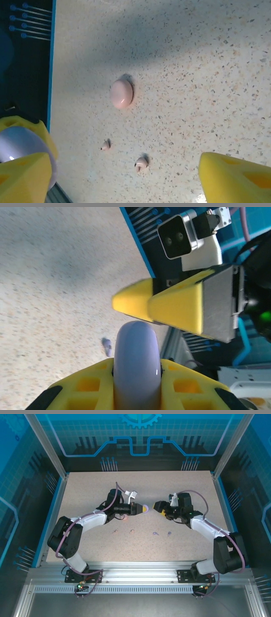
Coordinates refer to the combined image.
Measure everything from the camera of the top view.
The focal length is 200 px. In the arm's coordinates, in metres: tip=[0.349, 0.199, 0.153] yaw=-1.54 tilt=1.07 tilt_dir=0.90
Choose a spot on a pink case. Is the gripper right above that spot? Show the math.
Pink case: pixel (121, 93)
Going straight down, the gripper lands at: (252, 139)
Gap right in the picture: about -0.174 m
Gap up in the picture: about 0.059 m
Picture right, in the arm's axes = (cos(yaw), sin(yaw)) = (cos(-1.54), sin(-1.54)) = (0.031, -1.000)
Picture up, in the arm's axes = (-sin(yaw), cos(yaw)) = (1.000, 0.031)
Move = gap right * picture right + gap up * picture up = -0.174 * (0.031, -1.000) + 0.059 * (1.000, 0.031) = (0.054, 0.176) m
New position = tip + move = (0.349, 0.199) + (0.054, 0.176) = (0.403, 0.375) m
Distance to move = sqrt(0.054^2 + 0.176^2) = 0.184 m
Lined up (within 0.02 m)? 0.184 >= 0.02, so no
